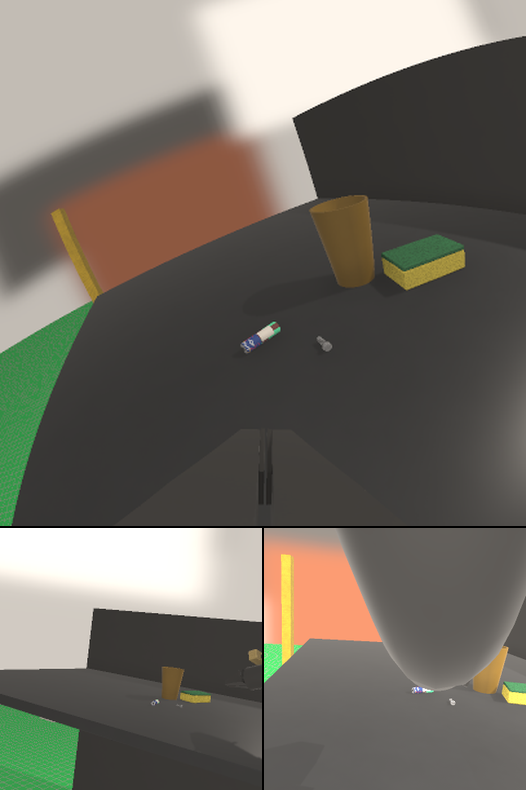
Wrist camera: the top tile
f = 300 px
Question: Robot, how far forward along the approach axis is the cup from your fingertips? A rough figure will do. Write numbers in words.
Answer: Twenty-eight centimetres

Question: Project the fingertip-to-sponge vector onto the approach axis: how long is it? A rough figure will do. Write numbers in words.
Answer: Twenty-five centimetres

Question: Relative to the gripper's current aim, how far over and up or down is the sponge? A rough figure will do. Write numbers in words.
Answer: Right nineteen centimetres / up seven centimetres

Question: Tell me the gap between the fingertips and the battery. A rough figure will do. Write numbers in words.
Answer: Twenty-six centimetres

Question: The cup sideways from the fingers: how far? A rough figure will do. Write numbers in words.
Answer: Right ten centimetres

